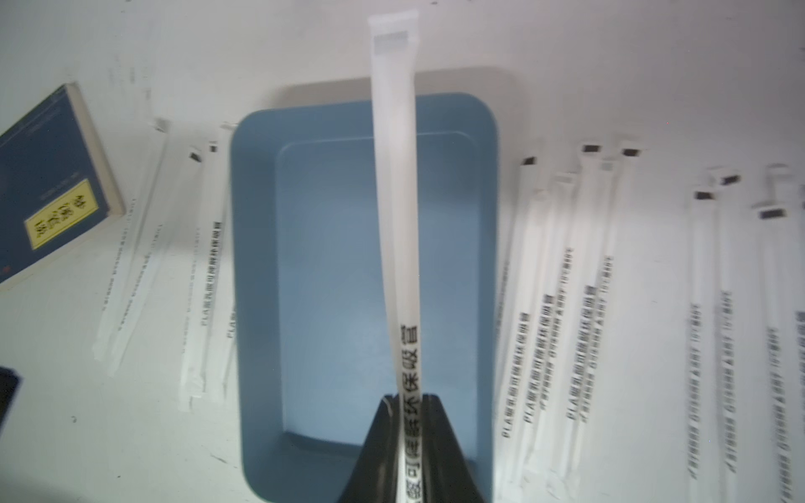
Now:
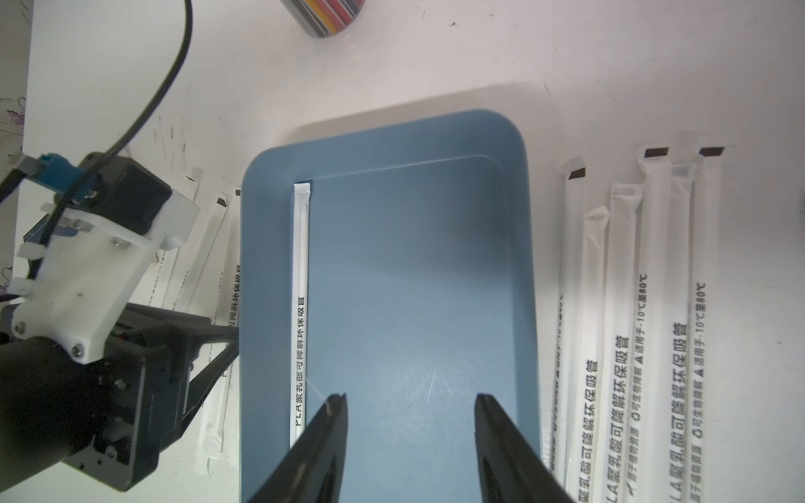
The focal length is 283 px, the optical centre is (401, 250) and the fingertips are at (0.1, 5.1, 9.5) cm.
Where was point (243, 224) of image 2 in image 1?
[231, 183]
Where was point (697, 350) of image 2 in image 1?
[600, 306]
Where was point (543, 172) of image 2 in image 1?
[508, 153]
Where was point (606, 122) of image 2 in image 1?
[558, 117]
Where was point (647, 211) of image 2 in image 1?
[579, 197]
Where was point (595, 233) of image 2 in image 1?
[538, 212]
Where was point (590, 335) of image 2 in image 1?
[526, 293]
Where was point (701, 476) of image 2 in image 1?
[591, 394]
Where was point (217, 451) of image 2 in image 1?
[199, 391]
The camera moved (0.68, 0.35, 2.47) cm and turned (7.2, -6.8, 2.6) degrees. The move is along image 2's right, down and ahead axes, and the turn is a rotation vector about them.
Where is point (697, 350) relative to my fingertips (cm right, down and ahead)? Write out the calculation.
Same point in image 1: (600, 306)
Lens distortion: small
Without the rotation = (600, 306) rotated by (-7.2, 6.8, -2.6) degrees = (667, 341)
Parallax in x = 667 − 697 = -30 px
Pixels from centre = 667 − 401 = 266 px
Depth = (focal length × move right − pixels from centre × move ahead) / parallax = (283 × 0.68 − 266 × 2.47) / (-30) = (192.44 − 657.02) / (-30) = -464.58 / (-30) = 15.5 cm
Right of the camera ≈ 16.3 cm
Down from the camera ≈ 5.1 cm
Offset = (right, down, depth) − fingertips = (16.3, 5.1, 15.5) − (0.1, 5.1, 9.5) = (16.2, 0.0, 6.0) cm
Between the fingers? no
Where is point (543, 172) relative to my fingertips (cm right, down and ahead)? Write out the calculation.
Same point in image 1: (508, 153)
Lens distortion: small, but non-square pixels can throw off triangulation
Depth ≈ 17.4 cm
Right of the camera ≈ 8.7 cm
Down from the camera ≈ -4.5 cm
Offset = (right, down, depth) − fingertips = (8.7, -4.5, 17.4) − (0.1, 5.1, 9.5) = (8.6, -9.6, 7.9) cm
Between the fingers? no
